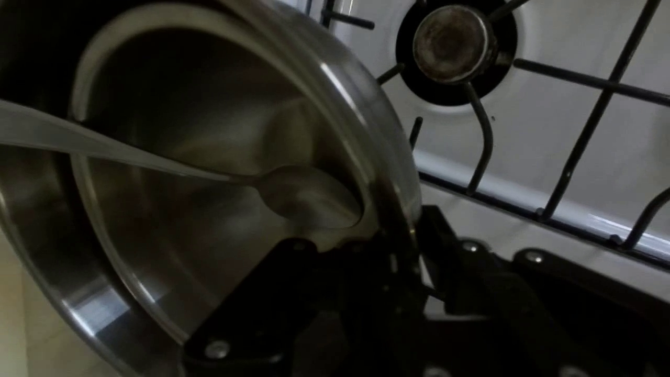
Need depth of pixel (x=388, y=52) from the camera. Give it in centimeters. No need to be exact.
34 cm

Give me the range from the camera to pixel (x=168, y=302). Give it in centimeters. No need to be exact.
20 cm

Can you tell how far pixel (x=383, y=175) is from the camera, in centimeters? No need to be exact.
12 cm

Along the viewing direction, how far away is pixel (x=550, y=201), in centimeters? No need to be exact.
31 cm

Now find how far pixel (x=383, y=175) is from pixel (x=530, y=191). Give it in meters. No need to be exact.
0.25 m

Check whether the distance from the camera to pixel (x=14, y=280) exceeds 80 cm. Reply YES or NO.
NO

